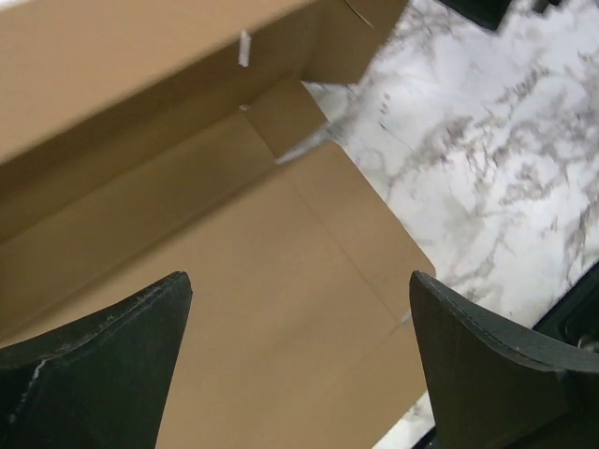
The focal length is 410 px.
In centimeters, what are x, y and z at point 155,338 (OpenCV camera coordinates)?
(-4.1, 3.3, 11.9)

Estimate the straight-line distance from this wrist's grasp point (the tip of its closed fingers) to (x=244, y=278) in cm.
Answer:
19.5

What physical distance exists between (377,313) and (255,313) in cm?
10.7

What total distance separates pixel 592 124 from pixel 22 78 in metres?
0.565

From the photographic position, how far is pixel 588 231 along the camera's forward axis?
0.433 m

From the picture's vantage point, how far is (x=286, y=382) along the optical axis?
325mm

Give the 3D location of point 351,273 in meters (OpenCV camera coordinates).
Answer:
(0.047, 0.044, 0.359)

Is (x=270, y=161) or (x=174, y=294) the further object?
(x=270, y=161)

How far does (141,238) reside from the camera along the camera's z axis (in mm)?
326

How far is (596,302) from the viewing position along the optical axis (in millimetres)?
403

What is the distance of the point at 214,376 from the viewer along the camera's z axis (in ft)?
1.028

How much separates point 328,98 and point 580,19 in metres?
0.393

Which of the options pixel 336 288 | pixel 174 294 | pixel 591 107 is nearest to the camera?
pixel 174 294

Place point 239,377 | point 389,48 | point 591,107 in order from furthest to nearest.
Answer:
1. point 591,107
2. point 389,48
3. point 239,377

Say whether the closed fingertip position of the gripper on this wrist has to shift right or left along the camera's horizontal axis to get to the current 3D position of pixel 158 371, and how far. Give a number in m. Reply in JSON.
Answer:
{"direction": "left", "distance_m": 0.041}

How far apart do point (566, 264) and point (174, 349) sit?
0.430 m

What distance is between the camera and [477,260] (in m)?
0.392

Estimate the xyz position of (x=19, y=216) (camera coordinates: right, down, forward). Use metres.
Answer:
(-0.192, -0.005, 0.285)

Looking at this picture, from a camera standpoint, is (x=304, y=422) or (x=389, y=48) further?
(x=389, y=48)

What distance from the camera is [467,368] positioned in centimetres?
9.2

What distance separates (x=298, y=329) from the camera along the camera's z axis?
337mm

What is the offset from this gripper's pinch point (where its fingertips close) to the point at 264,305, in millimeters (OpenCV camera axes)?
(-28, 46, 186)

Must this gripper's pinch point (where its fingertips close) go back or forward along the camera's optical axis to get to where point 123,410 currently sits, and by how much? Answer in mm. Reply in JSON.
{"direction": "back", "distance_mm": 50}

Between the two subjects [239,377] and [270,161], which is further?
[270,161]

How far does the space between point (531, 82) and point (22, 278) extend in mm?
545

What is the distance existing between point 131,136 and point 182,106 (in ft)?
0.131

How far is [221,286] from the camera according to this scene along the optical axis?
0.331 metres
